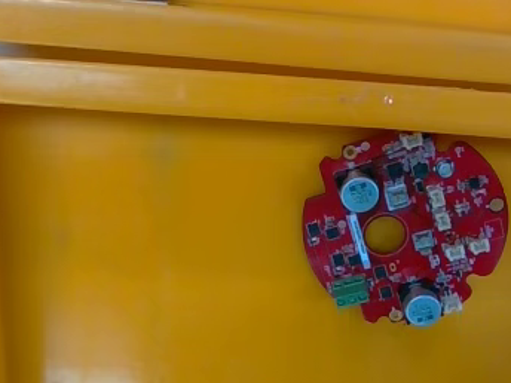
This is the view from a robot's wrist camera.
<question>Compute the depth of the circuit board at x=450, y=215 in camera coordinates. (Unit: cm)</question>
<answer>Its depth is about 26.2 cm.</answer>
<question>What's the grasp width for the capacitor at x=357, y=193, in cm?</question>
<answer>The capacitor at x=357, y=193: about 1.6 cm.</answer>
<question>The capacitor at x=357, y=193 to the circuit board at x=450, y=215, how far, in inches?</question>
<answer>Best guess: 1.9 in.</answer>
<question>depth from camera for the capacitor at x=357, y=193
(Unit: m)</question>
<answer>About 0.247 m from the camera.</answer>
